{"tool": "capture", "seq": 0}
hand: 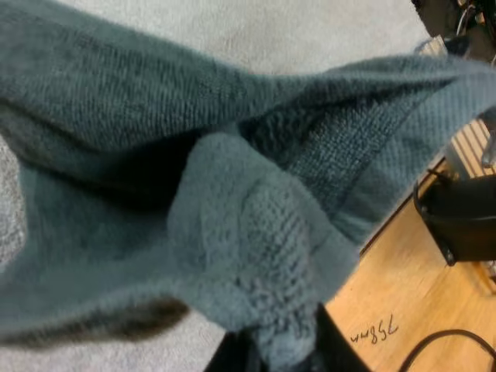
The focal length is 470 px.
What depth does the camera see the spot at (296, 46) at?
About 471 millimetres
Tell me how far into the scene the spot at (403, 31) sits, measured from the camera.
About 568 millimetres
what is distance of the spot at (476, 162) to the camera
About 581 millimetres
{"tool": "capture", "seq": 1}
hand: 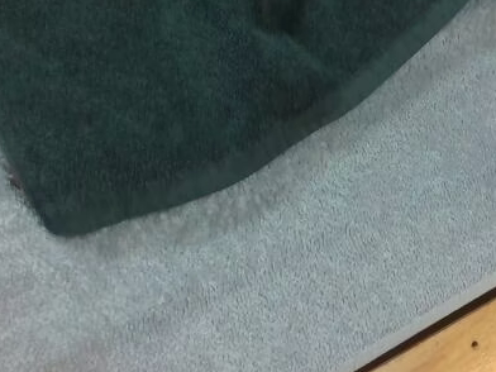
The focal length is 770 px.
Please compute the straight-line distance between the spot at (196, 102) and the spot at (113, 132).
About 43 millimetres
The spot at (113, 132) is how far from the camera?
About 367 millimetres
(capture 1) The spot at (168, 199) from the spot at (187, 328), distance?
About 61 millimetres
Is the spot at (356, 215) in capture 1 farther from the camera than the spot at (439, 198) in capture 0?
Nope
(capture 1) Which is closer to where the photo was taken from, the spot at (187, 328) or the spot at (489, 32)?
The spot at (187, 328)
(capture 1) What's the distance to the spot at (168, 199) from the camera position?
About 370 millimetres
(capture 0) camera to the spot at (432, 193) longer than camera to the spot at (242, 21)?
Yep
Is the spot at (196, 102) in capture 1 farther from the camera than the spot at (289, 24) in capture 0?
Nope
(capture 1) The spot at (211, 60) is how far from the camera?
About 387 millimetres
